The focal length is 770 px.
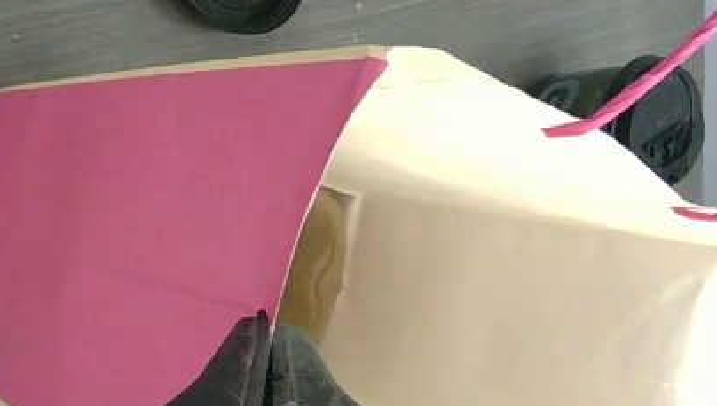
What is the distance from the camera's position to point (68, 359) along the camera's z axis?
211 mm

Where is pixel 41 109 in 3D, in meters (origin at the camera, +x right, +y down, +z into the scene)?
(-0.108, -0.032, 0.254)

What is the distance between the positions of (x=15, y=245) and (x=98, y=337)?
0.076 m

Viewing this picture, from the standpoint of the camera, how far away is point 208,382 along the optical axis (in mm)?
107

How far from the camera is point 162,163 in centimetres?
19.1

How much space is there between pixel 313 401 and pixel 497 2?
49.3 centimetres

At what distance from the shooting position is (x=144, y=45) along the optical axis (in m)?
0.402

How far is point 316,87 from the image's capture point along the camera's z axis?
0.154 metres

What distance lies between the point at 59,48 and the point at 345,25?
177mm

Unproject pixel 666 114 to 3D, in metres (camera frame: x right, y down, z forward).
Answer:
(0.195, -0.056, 0.515)

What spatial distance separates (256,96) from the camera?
16.7 centimetres

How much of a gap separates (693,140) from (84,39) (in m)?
0.395

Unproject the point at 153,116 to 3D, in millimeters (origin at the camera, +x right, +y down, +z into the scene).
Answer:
(-54, -23, 198)

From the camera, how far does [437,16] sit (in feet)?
1.714

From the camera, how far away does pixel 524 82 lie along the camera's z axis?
581mm

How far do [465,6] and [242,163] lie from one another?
1.316 ft

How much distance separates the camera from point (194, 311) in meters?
0.170

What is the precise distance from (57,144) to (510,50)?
396 millimetres
